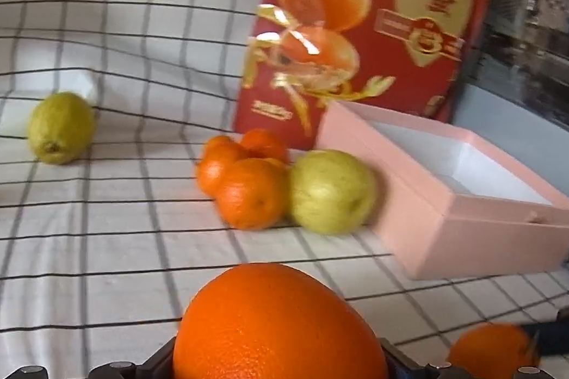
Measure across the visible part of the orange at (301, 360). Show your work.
True span ≈ 5.9 cm
Edges: (173, 354), (386, 364)
Span in pixels = √((386 − 173)² + (364 − 354)²) = 213 px
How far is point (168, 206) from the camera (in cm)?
28.1
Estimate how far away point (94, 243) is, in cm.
22.8
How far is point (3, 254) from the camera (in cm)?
19.8
